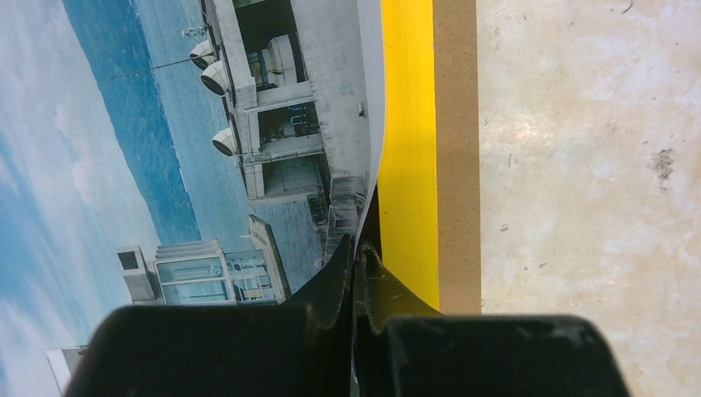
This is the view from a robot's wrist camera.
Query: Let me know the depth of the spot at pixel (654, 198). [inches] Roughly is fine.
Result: 5 inches
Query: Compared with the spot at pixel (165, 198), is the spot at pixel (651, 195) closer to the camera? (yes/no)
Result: yes
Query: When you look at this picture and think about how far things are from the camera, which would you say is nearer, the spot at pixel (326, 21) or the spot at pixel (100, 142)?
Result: the spot at pixel (326, 21)
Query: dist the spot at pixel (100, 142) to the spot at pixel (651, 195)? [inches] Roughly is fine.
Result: 9 inches
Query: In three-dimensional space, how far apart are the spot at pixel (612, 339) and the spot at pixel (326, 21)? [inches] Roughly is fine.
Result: 7 inches
